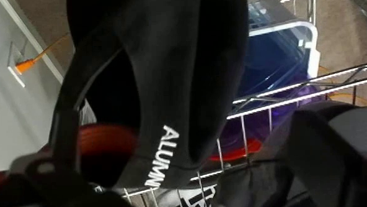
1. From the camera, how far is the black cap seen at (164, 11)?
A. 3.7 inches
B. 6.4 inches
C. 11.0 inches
C.
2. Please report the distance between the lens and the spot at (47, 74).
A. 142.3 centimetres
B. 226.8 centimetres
A.
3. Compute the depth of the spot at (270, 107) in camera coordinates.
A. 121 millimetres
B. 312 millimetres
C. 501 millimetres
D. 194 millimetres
C.
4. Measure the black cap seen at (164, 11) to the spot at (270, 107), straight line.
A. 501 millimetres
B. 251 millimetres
B.
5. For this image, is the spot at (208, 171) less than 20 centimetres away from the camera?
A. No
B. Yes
A.
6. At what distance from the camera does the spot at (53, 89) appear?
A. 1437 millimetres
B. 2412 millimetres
A.
